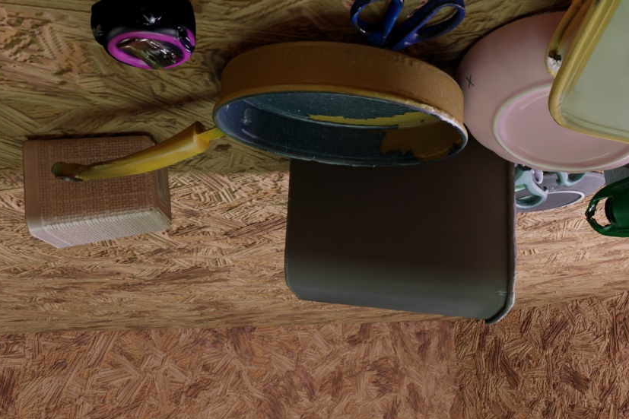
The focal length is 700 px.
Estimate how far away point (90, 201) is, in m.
0.622
